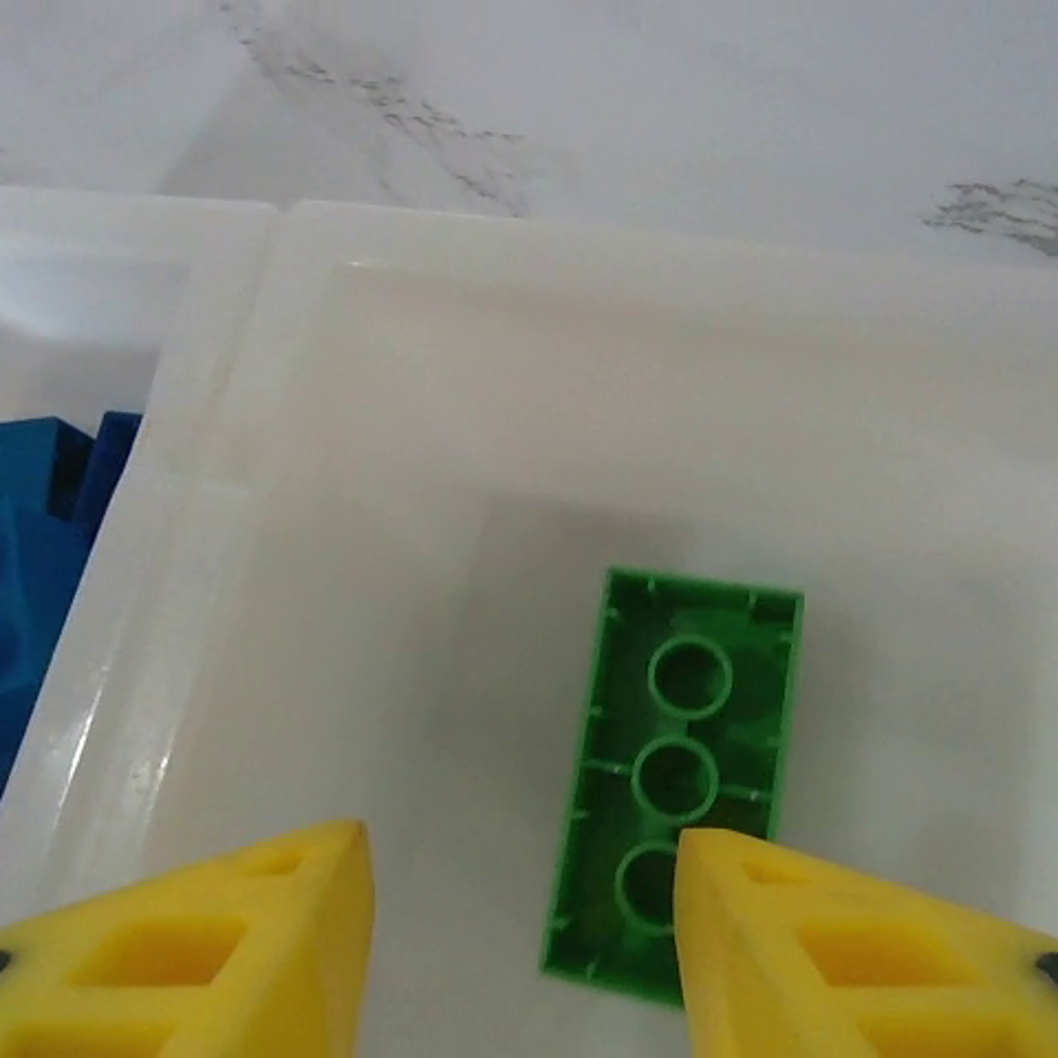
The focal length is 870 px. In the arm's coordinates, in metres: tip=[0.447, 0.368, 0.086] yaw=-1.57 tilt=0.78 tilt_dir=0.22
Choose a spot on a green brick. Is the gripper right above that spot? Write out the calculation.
Green brick: at (688, 704)
Going straight down, the gripper lands at: (579, 861)
Offset right in the image: about 0.017 m
Offset up in the image: about 0.023 m
Image right, in the arm's axes = (cos(yaw), sin(yaw)) = (cos(-1.57), sin(-1.57)) = (0.001, -1.000)
Image up, in the arm's axes = (-sin(yaw), cos(yaw)) = (1.000, 0.001)
Move = offset right * image right + offset up * image up = 0.017 * (0.001, -1.000) + 0.023 * (1.000, 0.001) = (0.023, -0.017) m
Goal = tip + move = (0.447, 0.368) + (0.023, -0.017) = (0.470, 0.351) m
Length of the move = sqrt(0.023^2 + (-0.017)^2) = 0.029 m
Lined up (within 0.02 m)? 0.029 >= 0.02, so no
